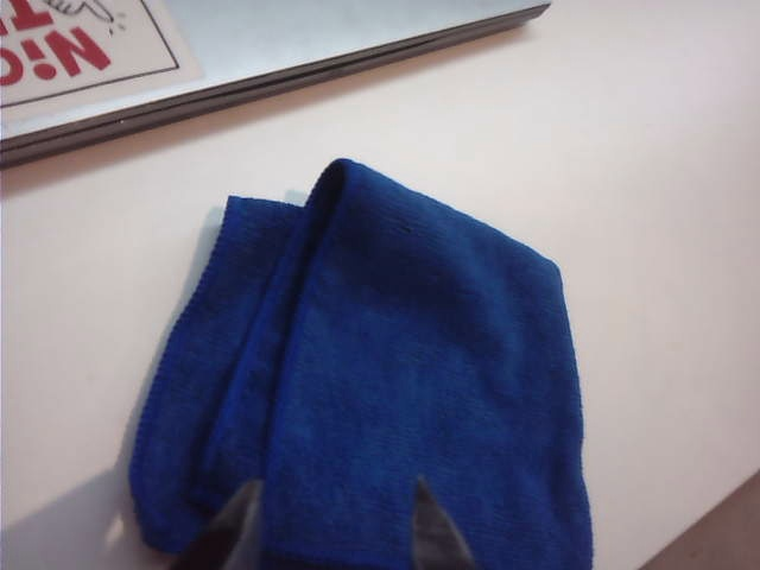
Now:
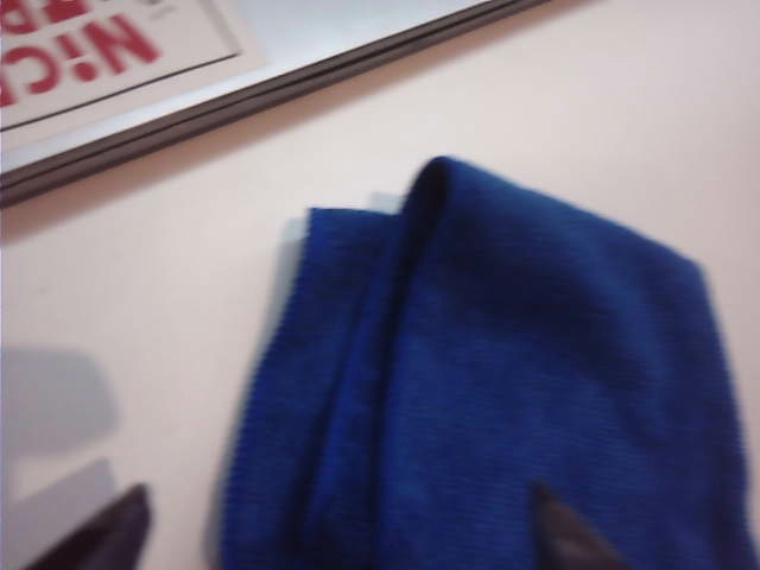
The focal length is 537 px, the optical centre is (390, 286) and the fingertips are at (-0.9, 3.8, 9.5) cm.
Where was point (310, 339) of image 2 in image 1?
[223, 306]
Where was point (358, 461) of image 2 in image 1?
[255, 405]
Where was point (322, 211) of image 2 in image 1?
[241, 199]
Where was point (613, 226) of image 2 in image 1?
[482, 226]
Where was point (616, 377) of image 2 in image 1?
[479, 348]
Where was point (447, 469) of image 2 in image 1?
[333, 415]
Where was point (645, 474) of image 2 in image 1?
[498, 427]
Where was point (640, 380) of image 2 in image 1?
[499, 352]
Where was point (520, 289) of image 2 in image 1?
[403, 271]
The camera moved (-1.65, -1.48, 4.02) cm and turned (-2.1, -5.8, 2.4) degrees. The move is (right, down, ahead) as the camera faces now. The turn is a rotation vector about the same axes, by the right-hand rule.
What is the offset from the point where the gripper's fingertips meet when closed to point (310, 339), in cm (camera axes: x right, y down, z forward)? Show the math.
In image 1: (223, 306)
Lens distortion: small
With the camera's turn undone = (223, 306) rotated by (2.1, 5.8, -2.4) degrees = (282, 292)
Shift in y = 292 - 339 = -47 px
Pixels from centre = 292 - 286 = 6 px
Depth = (focal length · move down - pixels from centre · move ahead) / shift = (537 · (-1.48) - 6 · 4.02) / (-47) = (-794.76 - 24.12) / (-47) = -818.88 / (-47) = 17.4 cm
Right of the camera = (x - centre x) · depth / focal length = (310 - 390) · 17.4 / 537 = -2.6 cm
Down from the camera = (y - centre y) · depth / focal length = (339 - 286) · 17.4 / 537 = 1.7 cm
From the fingertips = (right, down, depth) - fingertips = (-2.6, 1.7, 17.4) - (-0.9, 3.8, 9.5) = (-1.7, -2.1, 7.9) cm
Between the fingers? no
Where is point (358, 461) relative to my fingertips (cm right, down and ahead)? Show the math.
In image 1: (255, 405)
Lens distortion: small
With the camera's turn undone = (255, 405) rotated by (2.1, 5.8, -2.4) degrees = (317, 387)
Shift in y = 387 - 461 = -74 px
Pixels from centre = 387 - 286 = 101 px
Depth = (focal length · move down - pixels from centre · move ahead) / shift = (537 · (-1.48) - 101 · 4.02) / (-74) = (-794.76 - 406.02) / (-74) = -1200.78 / (-74) = 16.2 cm
Right of the camera = (x - centre x) · depth / focal length = (358 - 390) · 16.2 / 537 = -1.0 cm
Down from the camera = (y - centre y) · depth / focal length = (461 - 286) · 16.2 / 537 = 5.3 cm
From the fingertips = (right, down, depth) - fingertips = (-1.0, 5.3, 16.2) - (-0.9, 3.8, 9.5) = (-0.1, 1.5, 6.7) cm
Between the fingers? no
